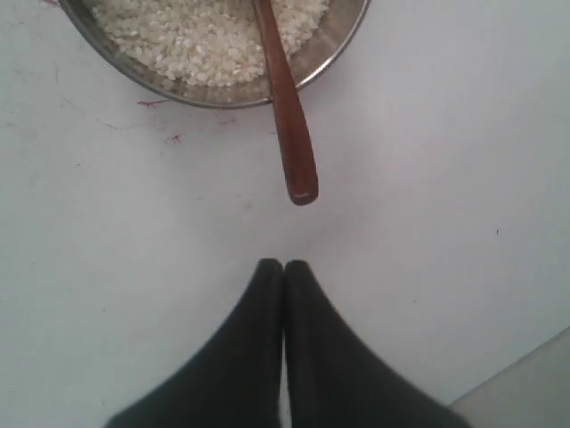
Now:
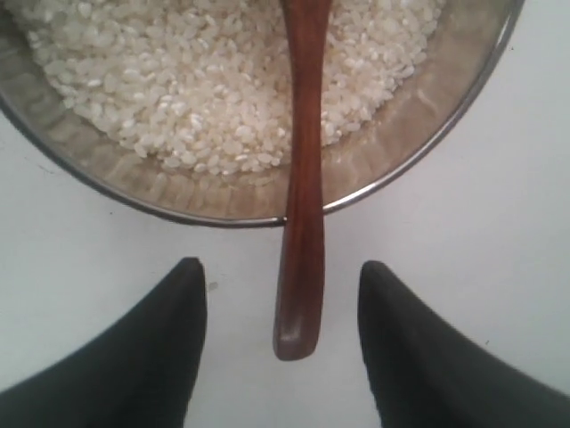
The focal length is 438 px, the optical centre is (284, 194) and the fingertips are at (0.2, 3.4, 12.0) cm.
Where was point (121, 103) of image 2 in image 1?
[152, 45]
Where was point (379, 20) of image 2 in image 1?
out of view
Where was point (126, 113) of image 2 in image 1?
[157, 51]
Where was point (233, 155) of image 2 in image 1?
[231, 71]
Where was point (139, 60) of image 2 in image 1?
[157, 15]
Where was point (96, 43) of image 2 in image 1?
[130, 7]
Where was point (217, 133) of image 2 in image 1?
[216, 56]
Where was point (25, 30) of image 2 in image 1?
[90, 7]
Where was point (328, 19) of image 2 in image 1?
out of view
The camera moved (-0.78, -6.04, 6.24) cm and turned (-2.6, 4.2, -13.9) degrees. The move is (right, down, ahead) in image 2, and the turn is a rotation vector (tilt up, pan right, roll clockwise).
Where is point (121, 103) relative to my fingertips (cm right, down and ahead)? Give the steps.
In image 1: (152, 45)
Lens distortion: small
Without the rotation = (152, 45) rotated by (2.6, -4.2, 13.9) degrees = (158, -14)
Shift in y = -14 - 103 = -117 px
Pixels from centre = -14 - 194 = -208 px
Depth = (focal length · move down - pixels from centre · move ahead) / shift = (438 · (-6.04) - (-208) · 6.24) / (-117) = (-2645.52 - (-1297.92)) / (-117) = -1347.6 / (-117) = 11.5 cm
Right of the camera = (x - centre x) · depth / focal length = (121 - 284) · 11.5 / 438 = -4.3 cm
Down from the camera = (y - centre y) · depth / focal length = (103 - 194) · 11.5 / 438 = -2.4 cm
From the fingertips = (right, down, depth) - fingertips = (-4.3, -2.4, 11.5) - (0.2, 3.4, 12.0) = (-4.5, -5.8, -0.5) cm
Between the fingers? no
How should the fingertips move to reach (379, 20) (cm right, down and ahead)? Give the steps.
In image 1: out of view, so can't triangulate
Estimated depth ≈ 13.9 cm
Right of the camera = (x - centre x) · depth / focal length = (379 - 284) · 13.9 / 438 = 3.0 cm
Down from the camera = (y - centre y) · depth / focal length = (20 - 194) · 13.9 / 438 = -5.5 cm
From the fingertips = (right, down, depth) - fingertips = (3.0, -5.5, 13.9) - (0.2, 3.4, 12.0) = (2.8, -8.9, 1.9) cm
Between the fingers? no
